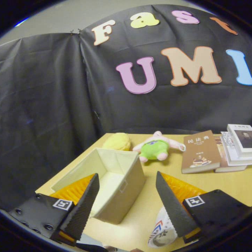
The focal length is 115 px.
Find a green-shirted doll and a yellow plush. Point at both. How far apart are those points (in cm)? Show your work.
Green-shirted doll: pixel (158, 147), depth ≈ 47.1 cm
Yellow plush: pixel (116, 141), depth ≈ 62.3 cm
Gap across the image ≈ 19.2 cm
Depth gap = 62.3 − 47.1 = 15.2 cm
Total distance = √(gap across the image² + depth gap²) = √(19.2² + 15.2²) = 24.5 cm
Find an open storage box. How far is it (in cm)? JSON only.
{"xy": [111, 182], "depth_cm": 43.8}
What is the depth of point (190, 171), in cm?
37.5
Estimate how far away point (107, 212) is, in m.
0.198
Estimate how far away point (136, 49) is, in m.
0.651
